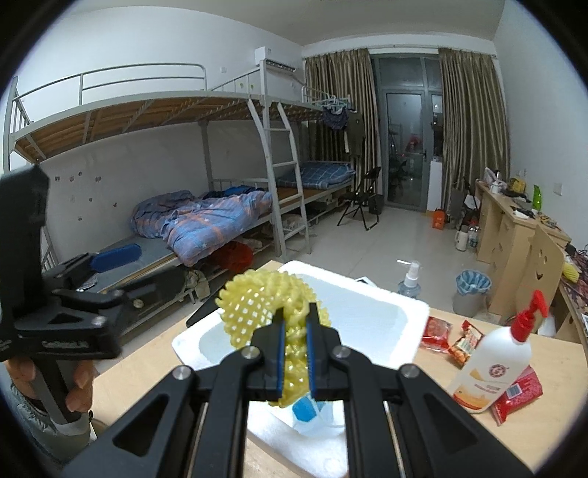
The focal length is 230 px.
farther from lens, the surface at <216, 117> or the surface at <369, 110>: surface at <369, 110>
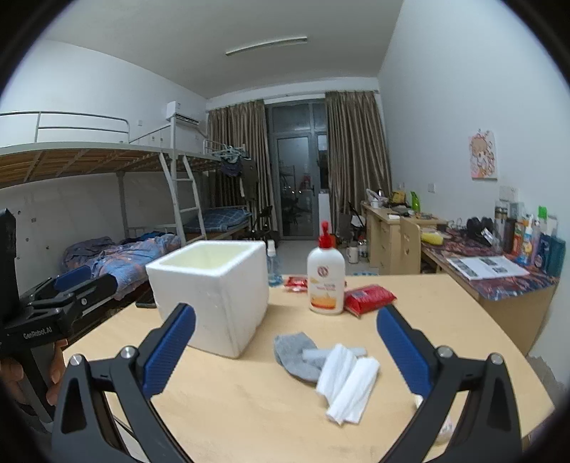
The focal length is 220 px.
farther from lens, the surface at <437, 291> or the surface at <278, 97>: surface at <278, 97>
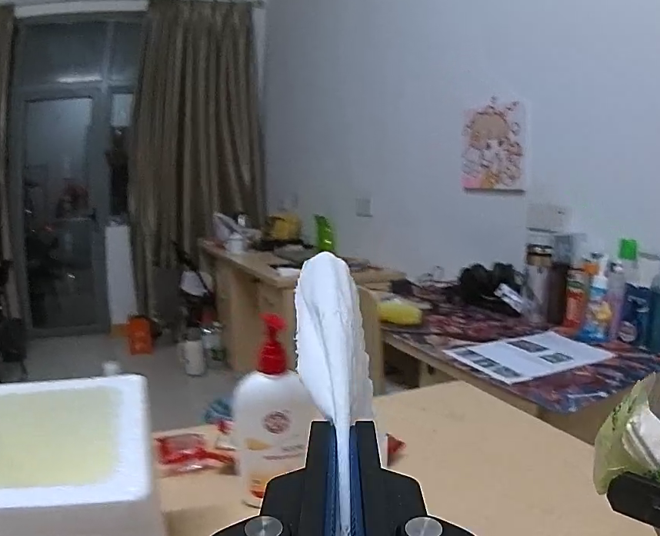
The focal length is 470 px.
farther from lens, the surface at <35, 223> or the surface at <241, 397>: surface at <35, 223>
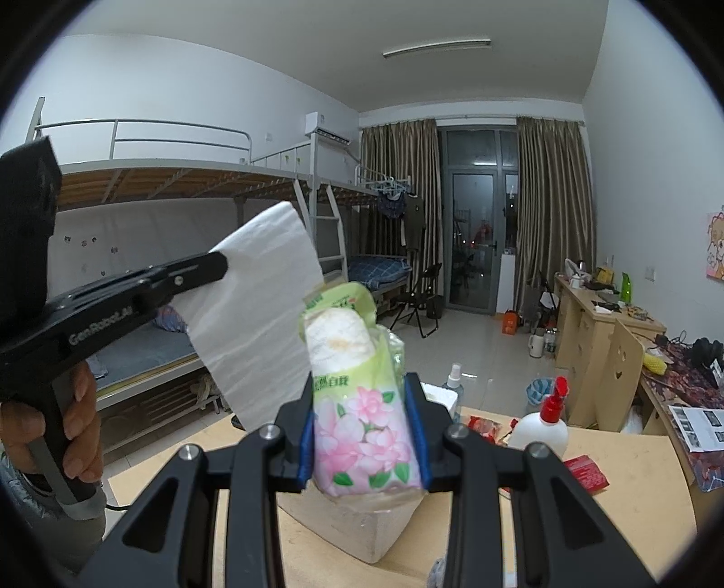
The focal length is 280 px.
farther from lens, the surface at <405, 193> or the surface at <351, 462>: surface at <405, 193>
